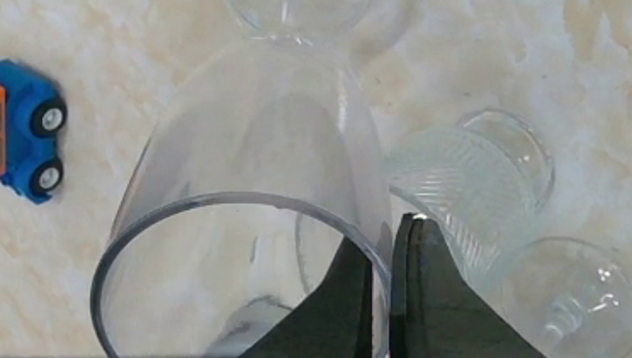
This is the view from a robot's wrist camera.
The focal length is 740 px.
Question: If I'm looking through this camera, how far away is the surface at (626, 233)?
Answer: 0.316 m

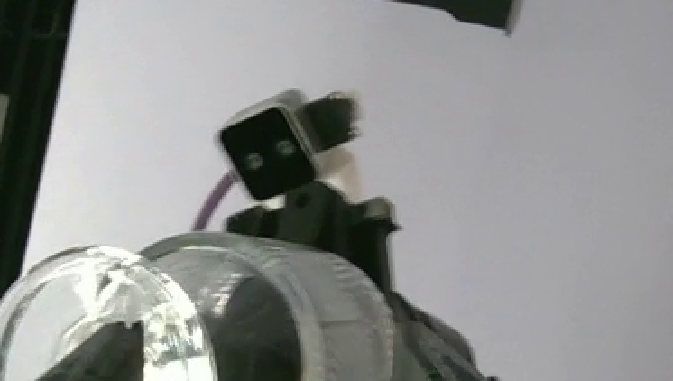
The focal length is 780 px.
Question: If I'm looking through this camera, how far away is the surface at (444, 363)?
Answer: 0.116 m

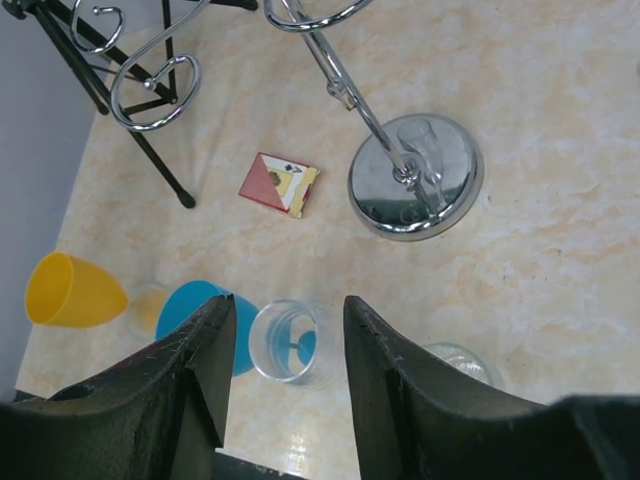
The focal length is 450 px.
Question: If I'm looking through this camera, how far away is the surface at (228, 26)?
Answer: 0.750 m

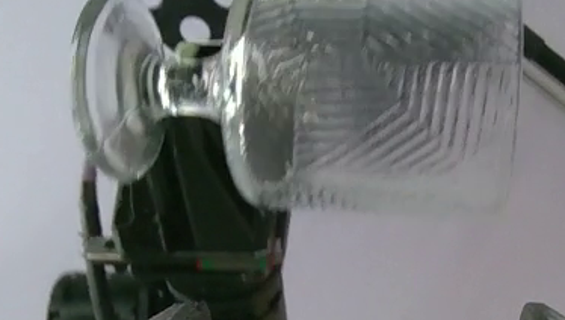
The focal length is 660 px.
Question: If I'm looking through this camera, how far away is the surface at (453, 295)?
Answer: 0.817 m

